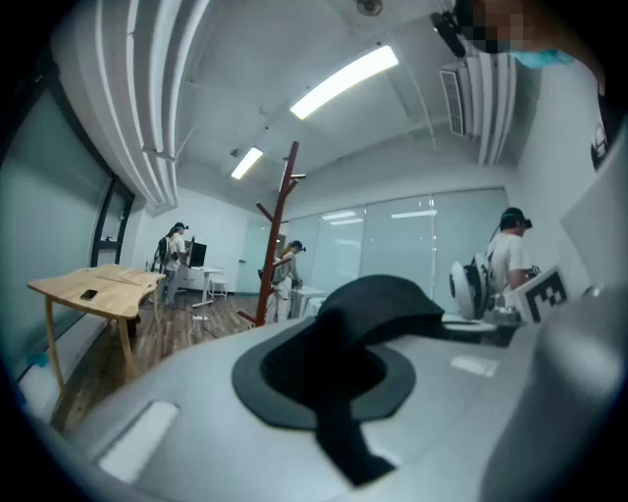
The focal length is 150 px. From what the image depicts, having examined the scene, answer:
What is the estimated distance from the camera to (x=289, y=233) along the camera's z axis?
13.531ft

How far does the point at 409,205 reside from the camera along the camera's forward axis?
2.158 m

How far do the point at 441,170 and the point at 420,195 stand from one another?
57.9cm

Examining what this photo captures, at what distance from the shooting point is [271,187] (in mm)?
4657

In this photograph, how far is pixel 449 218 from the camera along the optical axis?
5.532 ft

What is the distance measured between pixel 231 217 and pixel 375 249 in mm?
3905

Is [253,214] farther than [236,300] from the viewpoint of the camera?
Yes

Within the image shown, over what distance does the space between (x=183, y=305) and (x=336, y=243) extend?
339.7cm

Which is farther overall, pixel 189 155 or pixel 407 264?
pixel 189 155

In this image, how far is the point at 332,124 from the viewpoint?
2.100m

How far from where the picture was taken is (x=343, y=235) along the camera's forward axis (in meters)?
2.894

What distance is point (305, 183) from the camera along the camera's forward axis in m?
4.088

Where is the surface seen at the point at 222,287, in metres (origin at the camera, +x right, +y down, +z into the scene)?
(-2.596, 1.115, 3.697)

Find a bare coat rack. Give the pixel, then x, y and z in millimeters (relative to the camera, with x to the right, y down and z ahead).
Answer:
(276,226), at (-154, -85, 577)

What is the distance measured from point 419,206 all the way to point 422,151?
112.0cm

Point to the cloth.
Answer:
(384, 302)

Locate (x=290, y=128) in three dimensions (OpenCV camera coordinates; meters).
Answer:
(-0.437, -2.202, 2.277)

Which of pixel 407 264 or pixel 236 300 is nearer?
pixel 407 264

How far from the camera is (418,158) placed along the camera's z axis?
2.098 meters
